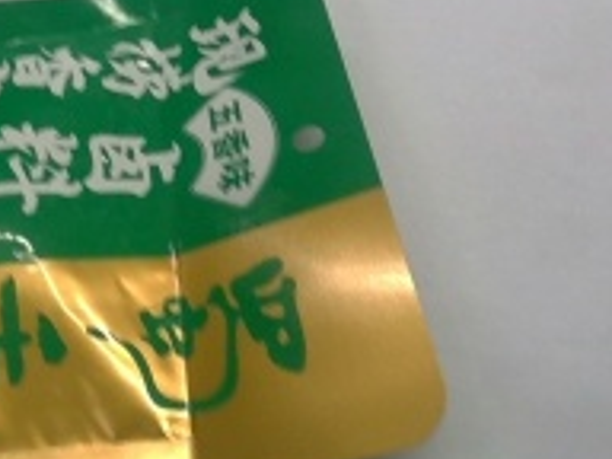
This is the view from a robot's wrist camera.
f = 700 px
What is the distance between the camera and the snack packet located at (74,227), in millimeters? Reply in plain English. The z-distance from the camera to the snack packet located at (74,227) is 170 millimeters.
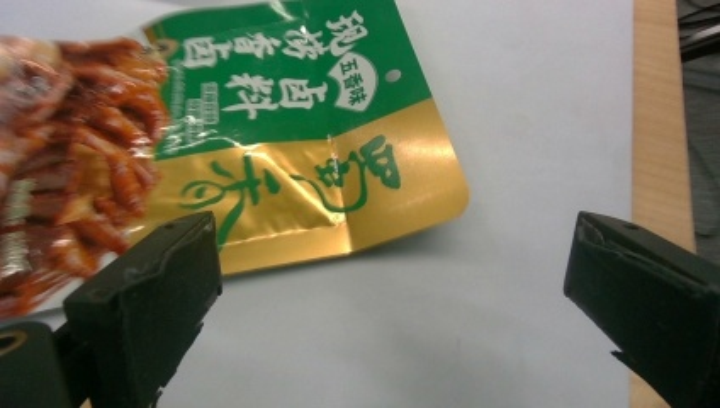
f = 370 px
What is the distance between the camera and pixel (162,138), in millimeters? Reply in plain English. The z-distance from the camera to pixel (162,138) is 178 millimeters.
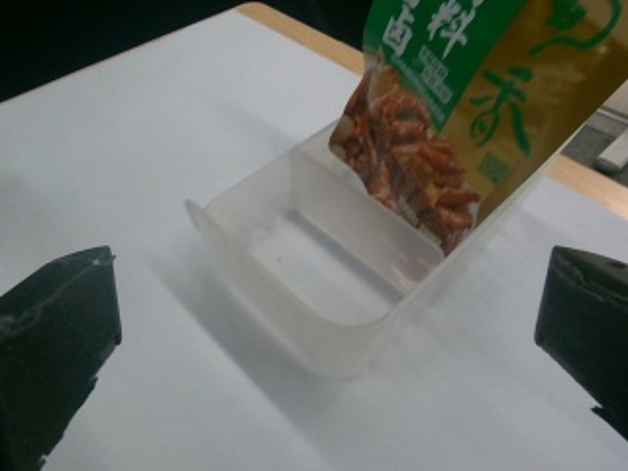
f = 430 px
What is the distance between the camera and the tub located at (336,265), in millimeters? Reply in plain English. The z-distance from the camera to the tub located at (336,265) is 312 millimeters.
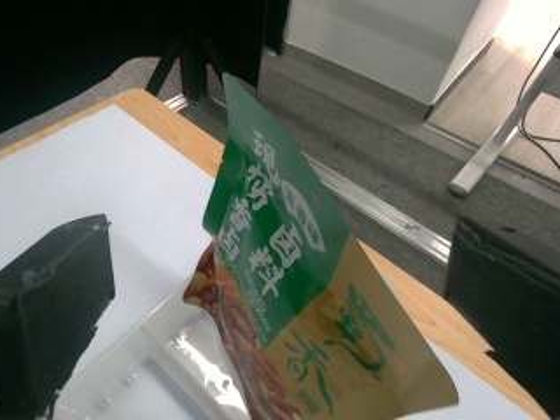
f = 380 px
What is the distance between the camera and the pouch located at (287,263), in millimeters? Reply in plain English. The z-distance from the camera to the pouch located at (287,263) is 199 millimeters.
